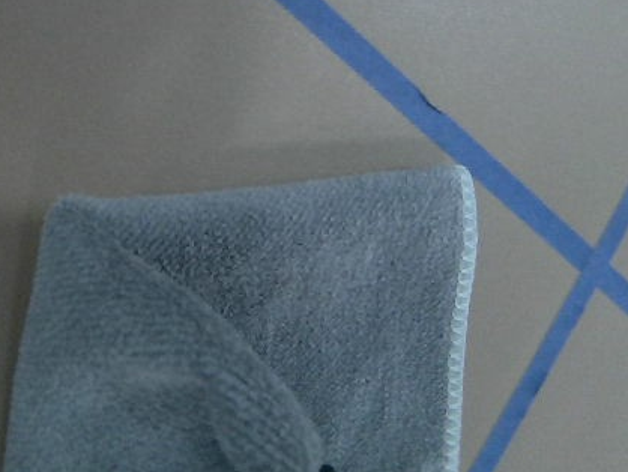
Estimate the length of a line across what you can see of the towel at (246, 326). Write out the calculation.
Physical span ≈ 13.8 cm
Endpoints: (24, 326), (464, 326)
Span in pixels = 464 − 24 = 440 px
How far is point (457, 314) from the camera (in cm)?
24.4
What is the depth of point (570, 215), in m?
0.281
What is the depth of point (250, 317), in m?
0.208
